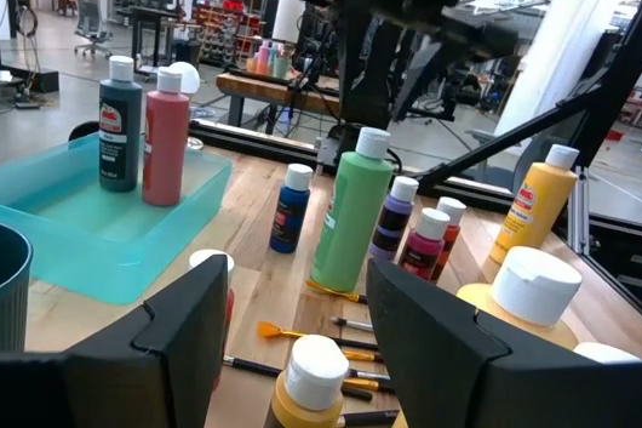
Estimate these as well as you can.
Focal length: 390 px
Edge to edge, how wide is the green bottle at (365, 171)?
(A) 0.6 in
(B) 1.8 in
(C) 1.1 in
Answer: (B) 1.8 in
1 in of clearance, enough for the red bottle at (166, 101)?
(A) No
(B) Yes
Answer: (A) No
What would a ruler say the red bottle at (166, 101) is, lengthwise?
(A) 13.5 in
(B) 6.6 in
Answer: (B) 6.6 in
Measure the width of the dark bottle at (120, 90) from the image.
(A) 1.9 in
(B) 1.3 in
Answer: (A) 1.9 in
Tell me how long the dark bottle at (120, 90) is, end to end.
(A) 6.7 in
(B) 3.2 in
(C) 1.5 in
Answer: (A) 6.7 in
